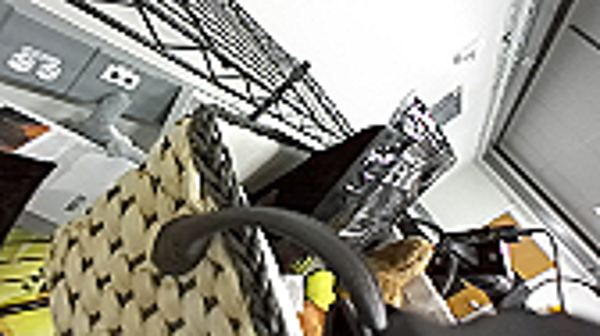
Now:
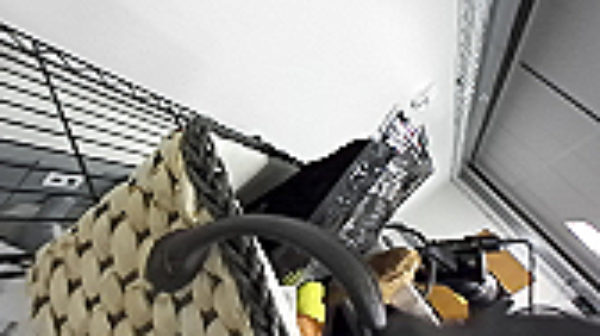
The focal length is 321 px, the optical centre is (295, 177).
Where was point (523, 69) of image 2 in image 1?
[574, 33]
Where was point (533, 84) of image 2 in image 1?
[583, 48]
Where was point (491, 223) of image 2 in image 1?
[513, 206]
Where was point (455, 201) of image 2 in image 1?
[477, 183]
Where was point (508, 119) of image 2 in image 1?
[546, 93]
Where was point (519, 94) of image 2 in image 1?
[563, 63]
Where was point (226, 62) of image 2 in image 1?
out of view
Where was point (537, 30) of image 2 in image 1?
out of view
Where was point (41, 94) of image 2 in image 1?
out of view
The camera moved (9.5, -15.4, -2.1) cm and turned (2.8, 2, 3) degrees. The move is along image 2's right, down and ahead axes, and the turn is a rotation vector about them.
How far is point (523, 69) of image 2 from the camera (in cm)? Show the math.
Same point in image 1: (574, 33)
Lens distortion: small
With the camera's turn undone = (574, 33) rotated by (-2.8, -2, -3) degrees = (542, 42)
Shift in y = 42 - 69 = -27 px
Pixels from centre = 42 - 177 = -135 px
Depth = (focal length × move down - pixels from centre × move ahead) / shift = (321 × (-15.4) - (-135) × (-2.1)) / (-27) = (-4943.4 - 283.5) / (-27) = -5226.9 / (-27) = 193.6 cm
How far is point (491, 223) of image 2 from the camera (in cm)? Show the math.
Same point in image 1: (513, 206)
Lens distortion: small
With the camera's turn undone = (513, 206) rotated by (-2.8, -2, -3) degrees = (500, 210)
Shift in y = 210 - 223 = -13 px
Pixels from centre = 210 - 177 = 33 px
Depth = (focal length × move down - pixels from centre × move ahead) / shift = (321 × (-15.4) - 33 × (-2.1)) / (-13) = (-4943.4 - (-69.3)) / (-13) = -4874.1 / (-13) = 374.9 cm
